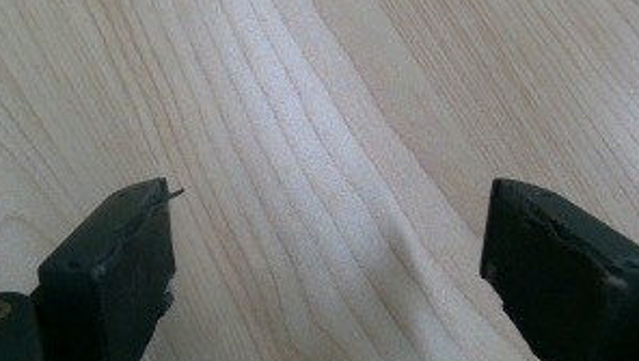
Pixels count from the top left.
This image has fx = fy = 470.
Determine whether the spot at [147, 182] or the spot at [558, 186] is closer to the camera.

the spot at [147, 182]

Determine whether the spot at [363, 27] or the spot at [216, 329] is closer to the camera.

the spot at [216, 329]

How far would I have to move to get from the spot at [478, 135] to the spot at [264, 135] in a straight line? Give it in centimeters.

approximately 6.7 cm

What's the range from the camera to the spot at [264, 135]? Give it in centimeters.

approximately 14.2 cm

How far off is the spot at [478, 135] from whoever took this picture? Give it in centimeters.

approximately 15.2 cm

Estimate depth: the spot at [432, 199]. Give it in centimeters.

approximately 14.5 cm

